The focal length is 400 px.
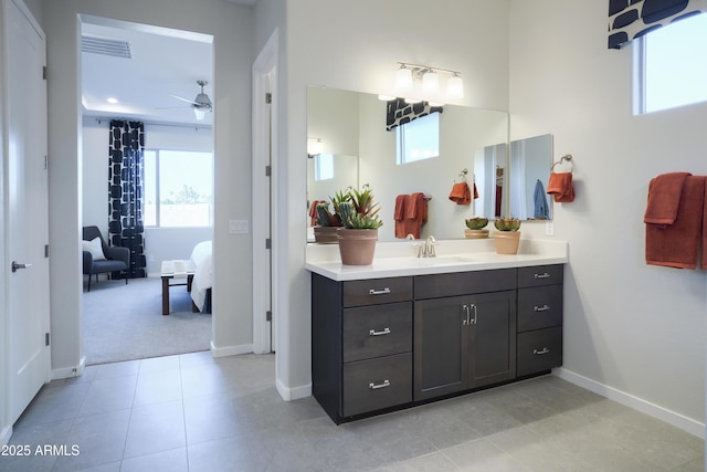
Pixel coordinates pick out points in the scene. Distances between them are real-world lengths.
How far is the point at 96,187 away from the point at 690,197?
26.7ft

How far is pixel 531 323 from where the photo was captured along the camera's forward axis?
280 centimetres

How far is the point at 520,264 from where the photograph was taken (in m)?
2.73

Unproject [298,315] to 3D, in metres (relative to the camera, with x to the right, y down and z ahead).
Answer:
(-0.36, 0.52, 2.62)

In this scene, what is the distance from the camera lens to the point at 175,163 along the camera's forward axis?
25.5 feet

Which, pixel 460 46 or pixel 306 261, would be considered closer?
pixel 306 261

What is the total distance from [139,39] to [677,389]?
5.24 meters

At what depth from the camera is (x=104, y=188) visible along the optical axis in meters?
7.19

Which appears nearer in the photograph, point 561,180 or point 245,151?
point 561,180

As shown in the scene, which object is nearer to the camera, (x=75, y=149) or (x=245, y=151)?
(x=75, y=149)

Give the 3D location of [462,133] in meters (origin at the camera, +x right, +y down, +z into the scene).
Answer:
(0.87, -0.82, 3.21)

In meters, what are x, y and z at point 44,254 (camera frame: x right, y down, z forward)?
(-2.13, 0.13, 2.76)

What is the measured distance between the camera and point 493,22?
3262 mm

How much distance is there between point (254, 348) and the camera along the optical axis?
11.5 feet

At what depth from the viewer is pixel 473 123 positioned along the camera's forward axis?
324 centimetres

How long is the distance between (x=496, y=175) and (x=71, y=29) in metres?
3.38

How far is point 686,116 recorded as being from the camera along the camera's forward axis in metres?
2.19

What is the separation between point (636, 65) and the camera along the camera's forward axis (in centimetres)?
244

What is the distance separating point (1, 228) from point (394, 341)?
2.18 m

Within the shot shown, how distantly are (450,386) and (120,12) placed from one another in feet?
11.6

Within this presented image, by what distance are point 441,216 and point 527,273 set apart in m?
0.78
